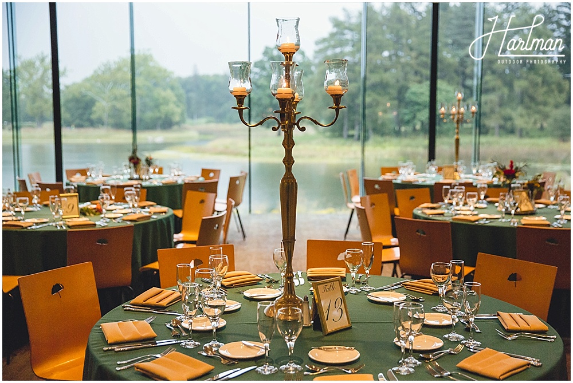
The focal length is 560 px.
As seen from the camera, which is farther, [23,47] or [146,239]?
[23,47]

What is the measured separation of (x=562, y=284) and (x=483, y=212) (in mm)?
1194

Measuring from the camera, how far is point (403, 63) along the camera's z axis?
1003 cm

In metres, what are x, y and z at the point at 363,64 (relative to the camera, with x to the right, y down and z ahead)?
(1.37, -2.25, 9.95)

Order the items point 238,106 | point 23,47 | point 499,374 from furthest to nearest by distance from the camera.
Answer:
point 23,47 > point 238,106 > point 499,374

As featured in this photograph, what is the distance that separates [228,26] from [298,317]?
892 centimetres

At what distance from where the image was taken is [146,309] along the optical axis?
244 centimetres

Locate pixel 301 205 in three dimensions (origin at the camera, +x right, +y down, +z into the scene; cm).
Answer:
(28, 26, 1066)

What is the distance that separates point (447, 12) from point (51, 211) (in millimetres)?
7645

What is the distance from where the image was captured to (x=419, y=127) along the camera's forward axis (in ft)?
33.2

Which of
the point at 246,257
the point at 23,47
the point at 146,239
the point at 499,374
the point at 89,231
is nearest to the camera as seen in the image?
the point at 499,374

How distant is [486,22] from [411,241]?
6.83 meters

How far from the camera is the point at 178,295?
258 centimetres

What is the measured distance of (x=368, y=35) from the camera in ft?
32.6

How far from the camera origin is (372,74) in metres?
9.97

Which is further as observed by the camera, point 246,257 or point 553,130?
point 553,130

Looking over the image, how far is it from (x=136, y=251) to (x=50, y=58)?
6.21 metres

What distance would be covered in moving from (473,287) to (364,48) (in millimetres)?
8387

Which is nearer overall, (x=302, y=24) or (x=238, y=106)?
(x=238, y=106)

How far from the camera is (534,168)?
9984 millimetres

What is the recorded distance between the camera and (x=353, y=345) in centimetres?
204

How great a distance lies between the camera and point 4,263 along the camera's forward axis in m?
4.29

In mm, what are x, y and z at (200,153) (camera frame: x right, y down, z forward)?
(-1657, -727, 10742)
